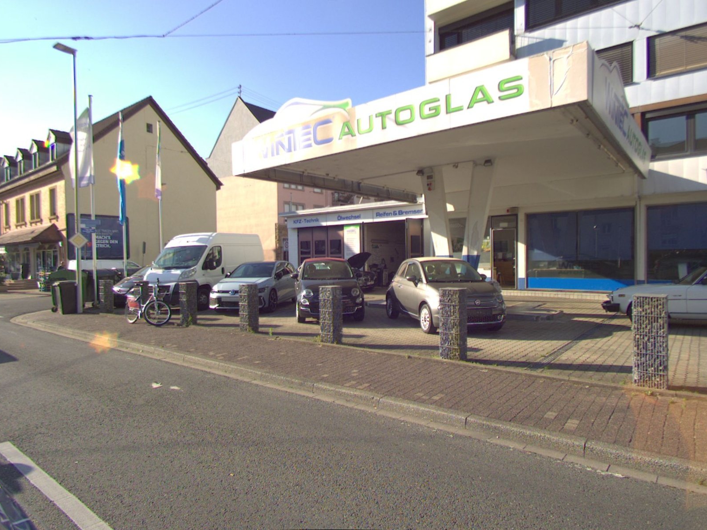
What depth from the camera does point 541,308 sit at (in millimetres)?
11585

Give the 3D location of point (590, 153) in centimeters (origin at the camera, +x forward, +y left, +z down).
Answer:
(1139, -597, -275)

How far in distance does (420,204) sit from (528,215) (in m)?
4.71

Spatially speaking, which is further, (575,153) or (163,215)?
(163,215)

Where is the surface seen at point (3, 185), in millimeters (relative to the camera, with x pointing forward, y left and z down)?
(34395, 28274, -6268)

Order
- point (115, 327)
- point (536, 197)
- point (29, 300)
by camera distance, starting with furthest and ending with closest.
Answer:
point (29, 300) → point (536, 197) → point (115, 327)

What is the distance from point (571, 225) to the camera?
15.8m

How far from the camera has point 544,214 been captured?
16.4 m

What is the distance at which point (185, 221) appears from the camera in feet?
109

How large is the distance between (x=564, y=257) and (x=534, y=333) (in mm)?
8586

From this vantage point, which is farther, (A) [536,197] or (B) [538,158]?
(A) [536,197]

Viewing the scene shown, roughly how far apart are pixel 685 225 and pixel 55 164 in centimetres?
3097

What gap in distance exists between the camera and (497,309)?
841cm

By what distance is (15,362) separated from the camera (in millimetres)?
7080

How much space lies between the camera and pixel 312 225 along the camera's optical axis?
2389cm

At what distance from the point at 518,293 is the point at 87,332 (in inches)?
539

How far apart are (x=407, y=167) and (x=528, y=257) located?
7015 millimetres

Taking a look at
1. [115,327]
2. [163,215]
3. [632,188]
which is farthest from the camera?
[163,215]

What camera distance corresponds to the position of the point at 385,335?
8.56 metres

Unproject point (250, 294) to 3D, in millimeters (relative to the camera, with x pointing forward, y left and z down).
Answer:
(9144, 2152, 609)

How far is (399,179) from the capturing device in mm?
14364

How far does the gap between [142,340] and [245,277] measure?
222 inches

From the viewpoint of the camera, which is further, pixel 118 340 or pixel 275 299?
pixel 275 299
